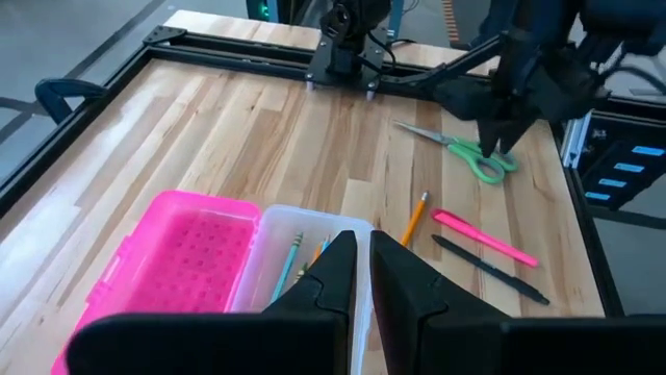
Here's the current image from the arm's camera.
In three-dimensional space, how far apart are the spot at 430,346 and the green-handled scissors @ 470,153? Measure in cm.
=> about 50.7 cm
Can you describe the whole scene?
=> A wooden tabletop with a black frame along its edges holds a plastic pencil box, scissors and several writing tools. Black gripper fingers reach in from the bottom of the view, and dark robotic equipment is visible at the top.
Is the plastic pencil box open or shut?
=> The pencil box is open.
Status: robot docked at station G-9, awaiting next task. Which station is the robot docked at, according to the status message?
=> Station G-9.
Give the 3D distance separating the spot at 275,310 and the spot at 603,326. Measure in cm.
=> about 4.7 cm
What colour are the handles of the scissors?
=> The scissors have green handles.
